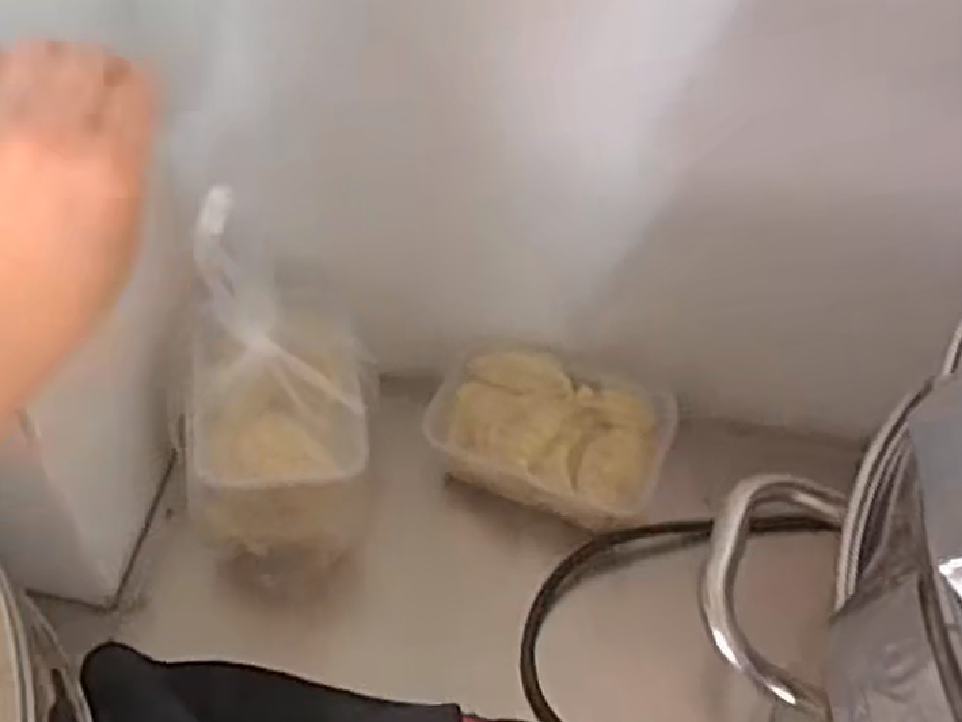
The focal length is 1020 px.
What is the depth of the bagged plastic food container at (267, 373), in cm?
68.4
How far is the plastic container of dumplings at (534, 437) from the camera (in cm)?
77.1
